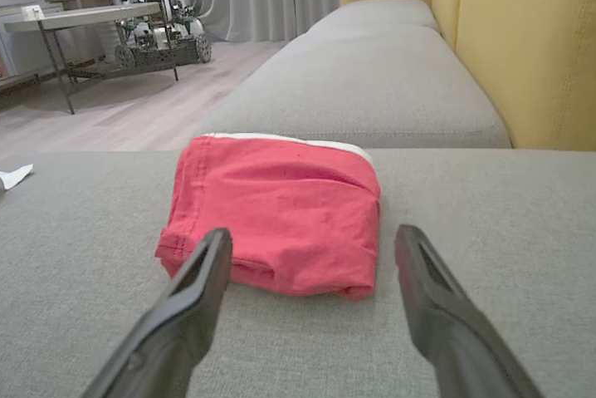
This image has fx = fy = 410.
the red garment located at 285,189 camera depth: 30cm
object width the red garment located at 285,189: 15cm
